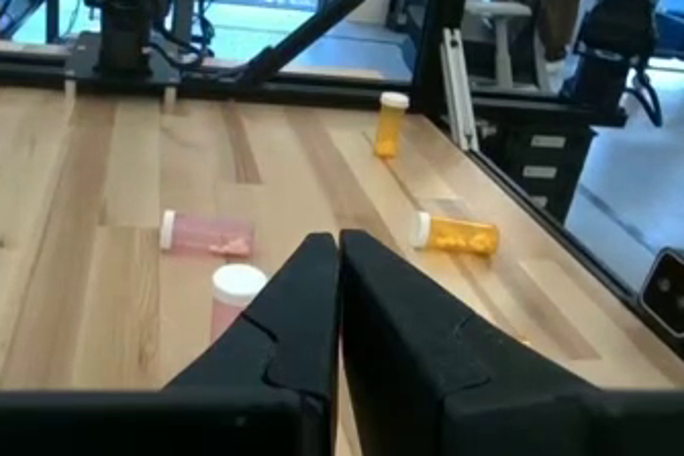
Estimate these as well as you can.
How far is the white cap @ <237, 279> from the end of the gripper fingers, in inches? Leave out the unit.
8.6
